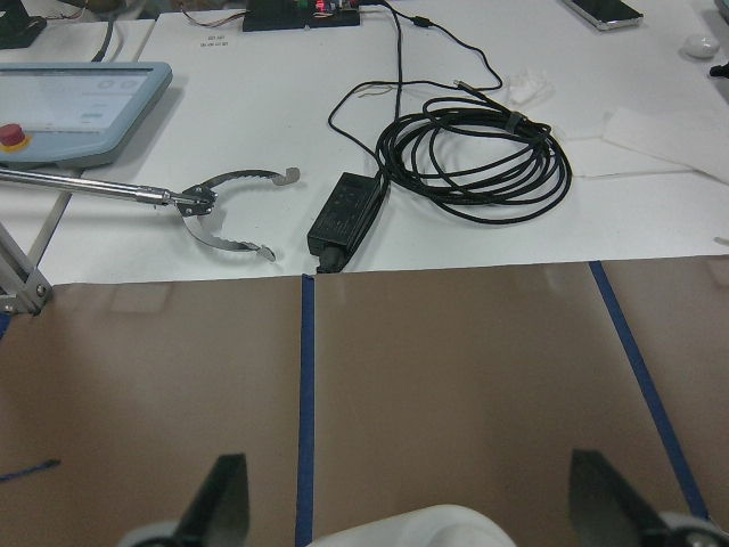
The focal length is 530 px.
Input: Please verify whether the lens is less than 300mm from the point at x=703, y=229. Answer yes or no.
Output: No
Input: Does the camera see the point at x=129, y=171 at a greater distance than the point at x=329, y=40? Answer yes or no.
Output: No
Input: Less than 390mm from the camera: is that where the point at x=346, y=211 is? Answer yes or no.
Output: No
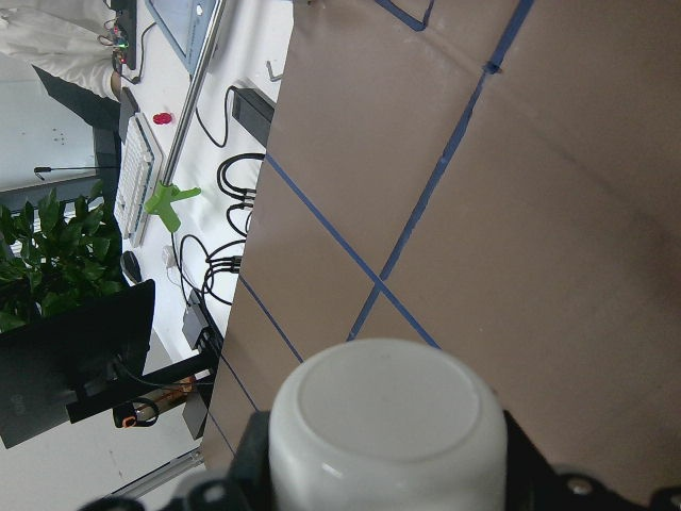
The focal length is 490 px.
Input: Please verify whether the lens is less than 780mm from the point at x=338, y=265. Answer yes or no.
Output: Yes
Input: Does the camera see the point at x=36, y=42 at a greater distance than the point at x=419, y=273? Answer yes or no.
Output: Yes
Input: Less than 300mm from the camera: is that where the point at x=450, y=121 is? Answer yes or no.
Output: No
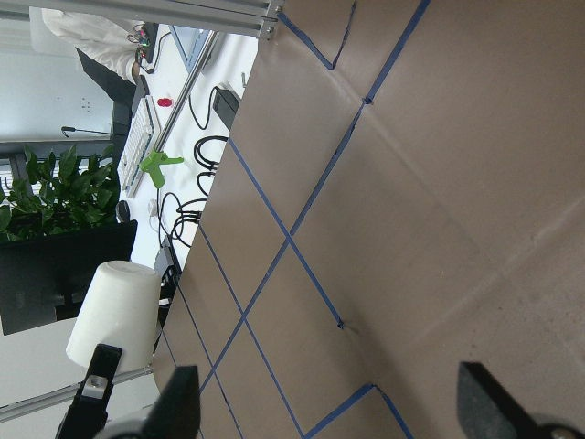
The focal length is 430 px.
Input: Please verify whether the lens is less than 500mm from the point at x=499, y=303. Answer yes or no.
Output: Yes
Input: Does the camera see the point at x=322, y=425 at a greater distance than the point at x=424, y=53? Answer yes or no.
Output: Yes
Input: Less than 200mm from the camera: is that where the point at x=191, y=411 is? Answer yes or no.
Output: Yes
